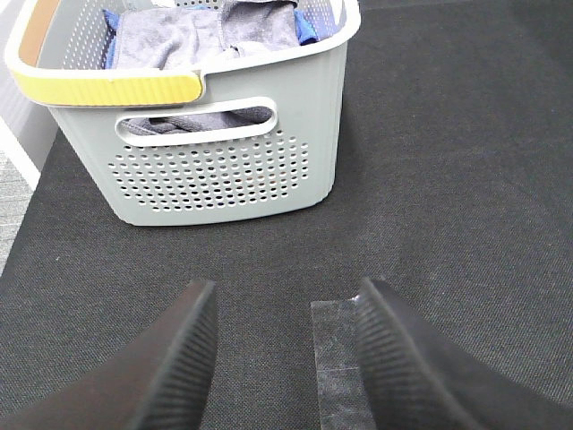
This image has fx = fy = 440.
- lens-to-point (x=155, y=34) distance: 52.2 cm.
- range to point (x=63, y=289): 41.2 cm.
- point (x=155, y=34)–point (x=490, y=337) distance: 46.9 cm.
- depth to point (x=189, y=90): 30.3 cm.
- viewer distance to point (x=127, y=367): 7.6 cm.
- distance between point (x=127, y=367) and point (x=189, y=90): 25.1 cm.
